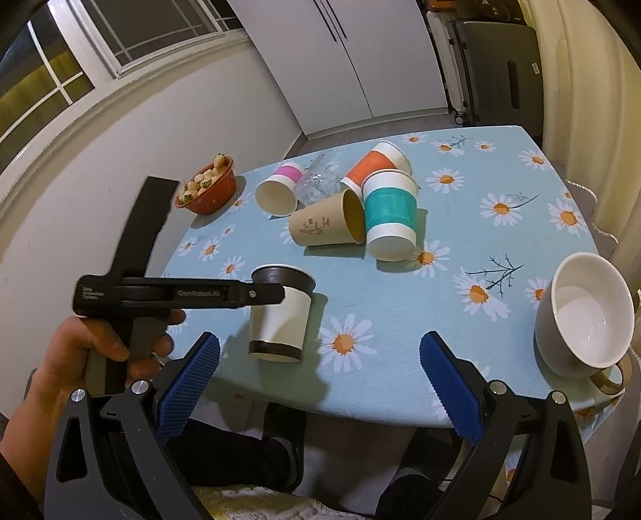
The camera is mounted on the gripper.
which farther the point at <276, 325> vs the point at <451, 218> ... point at <451, 218>
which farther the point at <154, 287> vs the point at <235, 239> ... point at <235, 239>
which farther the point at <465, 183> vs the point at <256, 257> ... point at <256, 257>
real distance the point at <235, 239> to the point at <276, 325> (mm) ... 274
